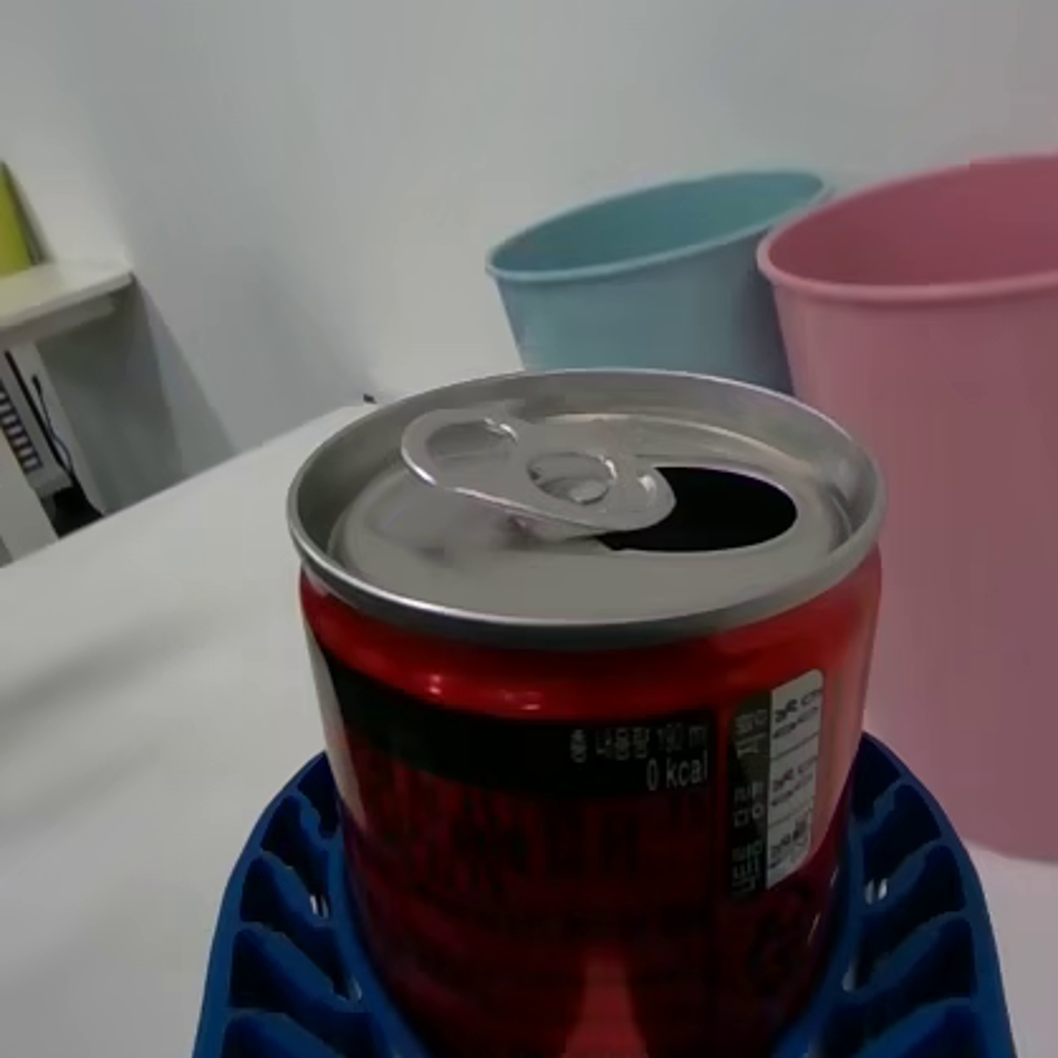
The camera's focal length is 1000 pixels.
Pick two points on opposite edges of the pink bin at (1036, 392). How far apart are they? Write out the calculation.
Actual size ≈ 26.2 cm
Edges: (986, 162), (986, 842)
Size in the image = 842 − 162 = 680 px
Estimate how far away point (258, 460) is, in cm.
95.9
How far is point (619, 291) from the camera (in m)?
0.394
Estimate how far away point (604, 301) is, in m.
0.398
